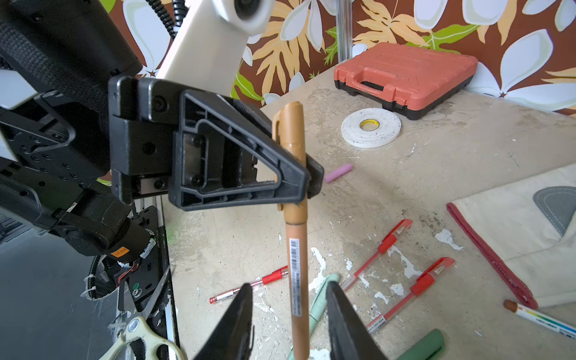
What left-right shift would put the TCP in line with the marker at column 523, row 311? Answer: Right 24.1 cm
How deep is the marker at column 523, row 311 relative to the fingertips, in the gripper's pointing direction? Answer: 6.3 cm
